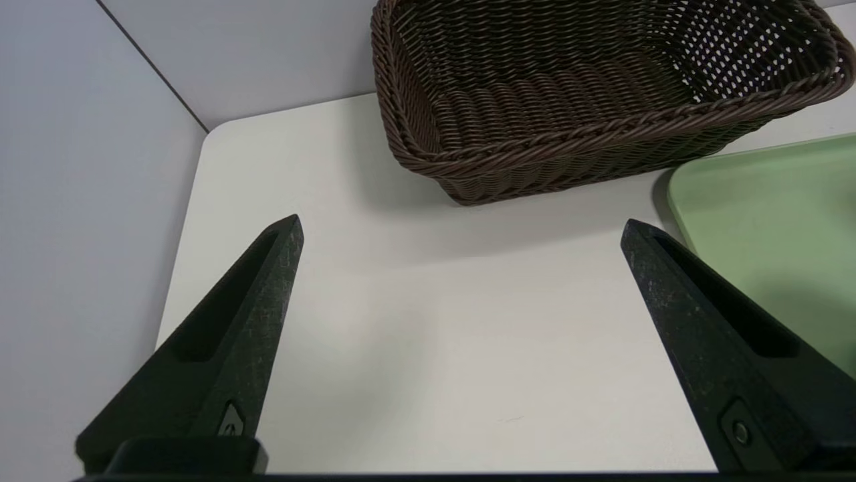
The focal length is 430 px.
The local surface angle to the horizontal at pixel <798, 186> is 1 deg.
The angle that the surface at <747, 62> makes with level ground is 77 deg.
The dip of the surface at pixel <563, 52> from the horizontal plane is 78 deg.
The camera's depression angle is 58 deg.
